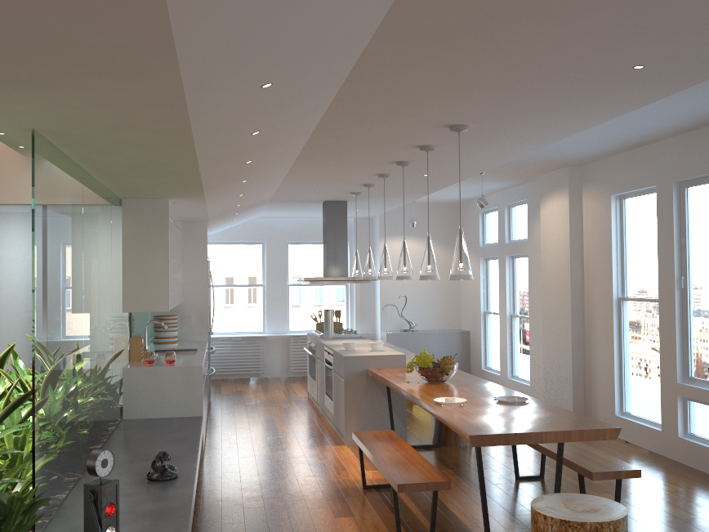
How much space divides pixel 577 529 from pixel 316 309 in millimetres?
8479

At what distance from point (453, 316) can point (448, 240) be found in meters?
1.20

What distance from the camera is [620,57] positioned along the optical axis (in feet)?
10.6

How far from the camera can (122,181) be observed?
16.8ft

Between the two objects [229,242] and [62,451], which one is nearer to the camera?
[62,451]

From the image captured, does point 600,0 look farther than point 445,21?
No

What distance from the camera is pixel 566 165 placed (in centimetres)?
759

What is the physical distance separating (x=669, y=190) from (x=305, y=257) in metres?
6.59

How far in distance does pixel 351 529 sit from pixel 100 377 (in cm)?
206

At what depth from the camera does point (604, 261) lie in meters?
7.19

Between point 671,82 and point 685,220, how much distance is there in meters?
2.70

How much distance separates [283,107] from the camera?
366 centimetres

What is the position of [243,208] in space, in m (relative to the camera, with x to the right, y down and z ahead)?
(-1.34, -0.69, 8.70)

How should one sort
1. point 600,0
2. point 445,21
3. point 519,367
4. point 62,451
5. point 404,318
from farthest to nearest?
point 404,318
point 519,367
point 62,451
point 445,21
point 600,0

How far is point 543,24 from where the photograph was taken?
2792 mm

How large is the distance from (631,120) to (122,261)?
4259 millimetres

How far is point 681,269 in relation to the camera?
610cm

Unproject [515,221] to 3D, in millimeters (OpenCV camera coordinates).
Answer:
(2115, -590, 9531)

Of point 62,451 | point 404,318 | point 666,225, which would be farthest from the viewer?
point 404,318

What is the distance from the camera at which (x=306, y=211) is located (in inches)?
409

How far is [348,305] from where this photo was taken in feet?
38.7

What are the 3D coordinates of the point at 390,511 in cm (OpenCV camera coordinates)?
(24, 163, 485)

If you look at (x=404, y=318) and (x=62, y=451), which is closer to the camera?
(x=62, y=451)
